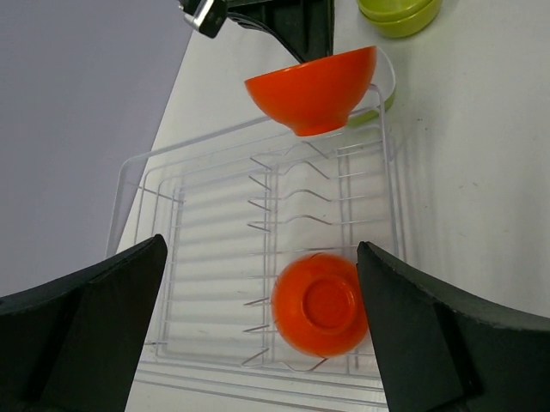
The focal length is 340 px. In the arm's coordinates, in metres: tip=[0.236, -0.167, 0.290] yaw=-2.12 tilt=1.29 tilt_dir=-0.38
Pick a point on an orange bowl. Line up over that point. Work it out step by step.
Orange bowl: at (312, 96)
Where the gripper would land: (399, 301)
Gap right in the picture ≈ 0.000 m
Gap up in the picture ≈ 0.129 m
Picture right, in the arm's axes = (cos(yaw), sin(yaw)) = (cos(-2.12), sin(-2.12)) = (-0.522, -0.853)
Picture up, in the arm's axes = (-sin(yaw), cos(yaw)) = (0.853, -0.522)
Move = gap right × picture right + gap up × picture up = 0.000 × (-0.522, -0.853) + 0.129 × (0.853, -0.522) = (0.110, -0.067) m
New position = tip + move = (0.236, -0.167) + (0.110, -0.067) = (0.346, -0.234) m
Length of the move = √(0.110² + (-0.067)²) = 0.129 m
Lined up before the move (within 0.02 m)? 0.129 ≥ 0.02, so no
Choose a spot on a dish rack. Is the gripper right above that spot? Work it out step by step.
Dish rack: at (247, 197)
Where the gripper would land: (399, 301)
Gap right in the picture ≈ -0.210 m
Gap up in the picture ≈ 0.165 m
Picture right, in the arm's axes = (cos(yaw), sin(yaw)) = (cos(-2.12), sin(-2.12)) = (-0.522, -0.853)
Picture up, in the arm's axes = (-sin(yaw), cos(yaw)) = (0.853, -0.522)
Move = gap right × picture right + gap up × picture up = -0.210 × (-0.522, -0.853) + 0.165 × (0.853, -0.522) = (0.250, 0.093) m
New position = tip + move = (0.236, -0.167) + (0.250, 0.093) = (0.486, -0.074) m
Length of the move = √(0.250² + 0.093²) = 0.267 m
Lined up (within 0.02 m)? 0.267 ≥ 0.02, so no
